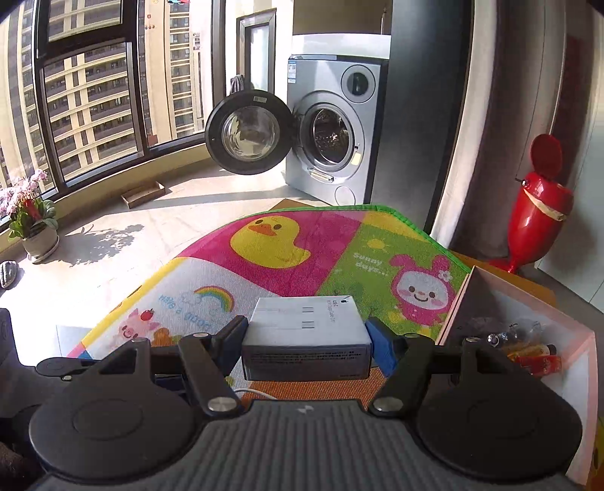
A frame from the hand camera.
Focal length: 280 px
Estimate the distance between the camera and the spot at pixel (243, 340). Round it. 11 cm.
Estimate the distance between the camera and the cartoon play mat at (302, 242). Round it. 41 cm.
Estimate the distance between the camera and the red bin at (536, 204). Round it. 79 cm.
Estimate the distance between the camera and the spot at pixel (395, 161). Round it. 118 cm.
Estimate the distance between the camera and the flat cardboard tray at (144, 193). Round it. 164 cm.
